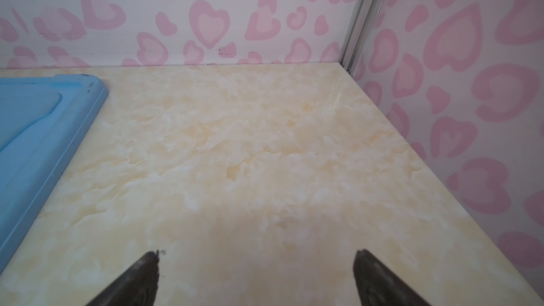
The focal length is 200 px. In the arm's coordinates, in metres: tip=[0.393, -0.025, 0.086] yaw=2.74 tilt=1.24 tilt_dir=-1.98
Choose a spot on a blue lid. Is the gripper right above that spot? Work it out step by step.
Blue lid: at (17, 141)
Going straight down, the gripper lands at: (250, 298)
Error right in the picture ≈ -0.258 m
Error up in the picture ≈ 0.131 m
Picture right, in the arm's axes = (cos(yaw), sin(yaw)) = (cos(2.74), sin(2.74)) = (-0.920, 0.391)
Picture up, in the arm's axes = (-sin(yaw), cos(yaw)) = (-0.391, -0.920)
Move = error right × picture right + error up × picture up = -0.258 × (-0.920, 0.391) + 0.131 × (-0.391, -0.920) = (0.186, -0.221) m
Goal = tip + move = (0.393, -0.025) + (0.186, -0.221) = (0.579, -0.246) m
Distance to move = √(0.186² + (-0.221)²) = 0.289 m
Lined up (within 0.02 m)? 0.289 ≥ 0.02, so no
